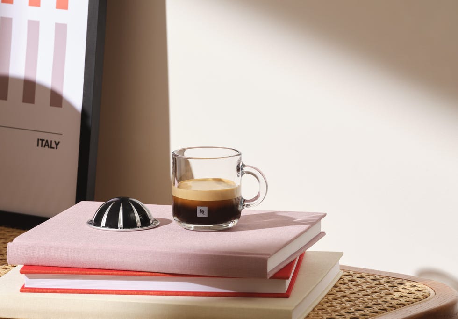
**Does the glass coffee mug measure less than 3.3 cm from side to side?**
No.

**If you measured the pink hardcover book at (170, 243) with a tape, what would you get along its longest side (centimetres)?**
The real-world length of the pink hardcover book at (170, 243) comes to approximately 24.9 cm.

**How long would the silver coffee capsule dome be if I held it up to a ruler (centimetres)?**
Judging from the image, the silver coffee capsule dome is about 5.9 cm long.

